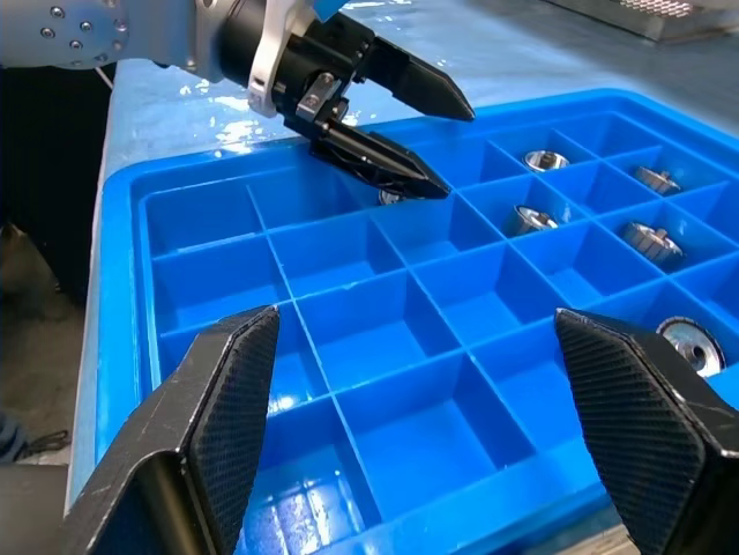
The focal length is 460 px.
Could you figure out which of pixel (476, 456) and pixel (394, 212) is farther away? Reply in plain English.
I think pixel (394, 212).

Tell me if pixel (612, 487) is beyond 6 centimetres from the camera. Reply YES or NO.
YES

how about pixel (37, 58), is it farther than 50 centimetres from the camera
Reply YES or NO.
NO

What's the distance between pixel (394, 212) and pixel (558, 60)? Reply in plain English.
Roughly 44.2 centimetres.

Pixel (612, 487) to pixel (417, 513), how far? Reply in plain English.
About 5.5 centimetres, straight-line.

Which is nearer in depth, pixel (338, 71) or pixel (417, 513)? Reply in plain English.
Pixel (417, 513), by the look of it.

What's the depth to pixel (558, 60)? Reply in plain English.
Somewhere near 55.4 centimetres.

